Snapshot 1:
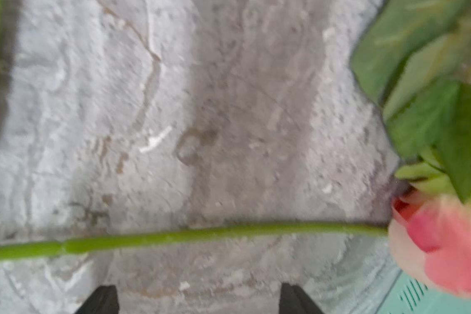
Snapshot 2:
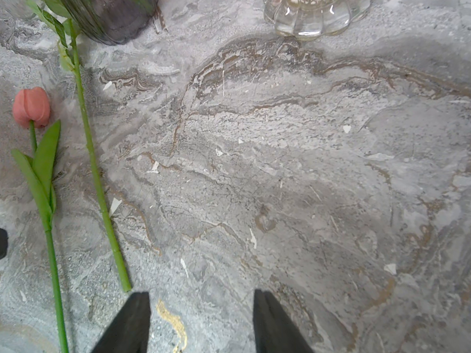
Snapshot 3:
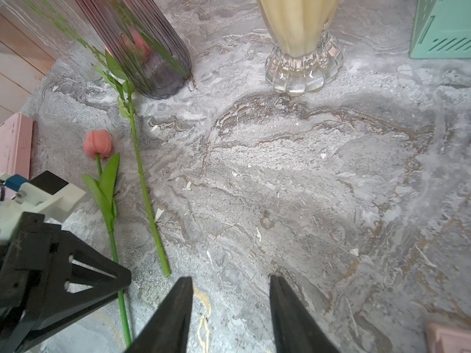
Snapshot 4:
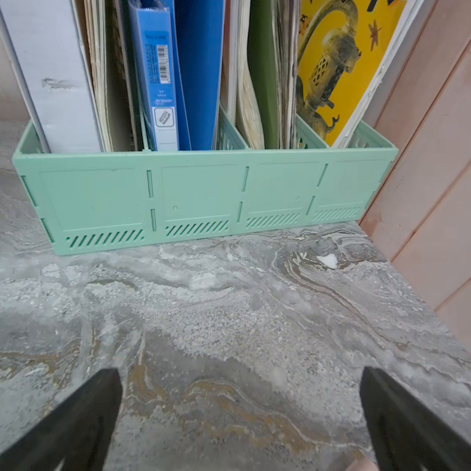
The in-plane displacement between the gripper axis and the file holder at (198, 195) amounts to 4 centimeters to the left and 1 centimeter up.
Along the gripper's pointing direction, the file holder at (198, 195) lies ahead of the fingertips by 15 centimeters.
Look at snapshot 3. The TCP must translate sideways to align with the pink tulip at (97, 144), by 20 centimeters to the left.
